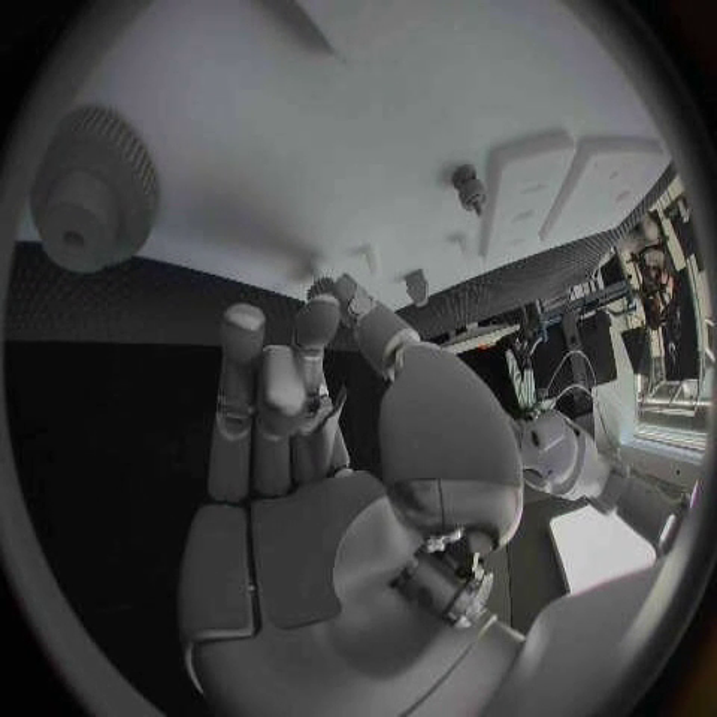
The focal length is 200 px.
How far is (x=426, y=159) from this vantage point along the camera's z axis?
0.232 ft

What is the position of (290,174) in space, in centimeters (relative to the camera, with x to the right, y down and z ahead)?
(-2.6, -6.0, 6.7)

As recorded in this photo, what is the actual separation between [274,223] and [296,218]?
1.2 cm

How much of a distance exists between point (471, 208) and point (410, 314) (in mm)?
247

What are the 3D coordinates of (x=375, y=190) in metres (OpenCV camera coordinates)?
(0.011, -0.066, 0.085)

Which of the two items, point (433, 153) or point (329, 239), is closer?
point (433, 153)

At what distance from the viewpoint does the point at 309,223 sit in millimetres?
97

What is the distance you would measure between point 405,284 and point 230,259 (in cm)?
16.2

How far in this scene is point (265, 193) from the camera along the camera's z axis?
2.81 inches

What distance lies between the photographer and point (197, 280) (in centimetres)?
10.9

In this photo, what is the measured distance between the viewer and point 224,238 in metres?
0.085

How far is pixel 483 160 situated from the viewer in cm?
6.9

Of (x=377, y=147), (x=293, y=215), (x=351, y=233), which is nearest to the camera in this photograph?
(x=377, y=147)

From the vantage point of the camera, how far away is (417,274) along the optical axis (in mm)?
174

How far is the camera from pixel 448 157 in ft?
0.229

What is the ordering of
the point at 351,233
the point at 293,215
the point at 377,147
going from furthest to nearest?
the point at 351,233 → the point at 293,215 → the point at 377,147

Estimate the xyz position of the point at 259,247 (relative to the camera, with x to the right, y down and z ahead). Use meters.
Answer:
(-0.053, -0.050, 0.100)

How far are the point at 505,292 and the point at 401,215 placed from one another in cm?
33.8

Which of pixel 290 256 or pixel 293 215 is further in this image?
pixel 290 256

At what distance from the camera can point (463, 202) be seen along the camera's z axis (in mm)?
80

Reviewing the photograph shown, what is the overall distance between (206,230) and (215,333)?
0.146 m

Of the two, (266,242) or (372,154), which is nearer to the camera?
(372,154)

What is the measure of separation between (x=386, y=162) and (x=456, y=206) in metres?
0.059
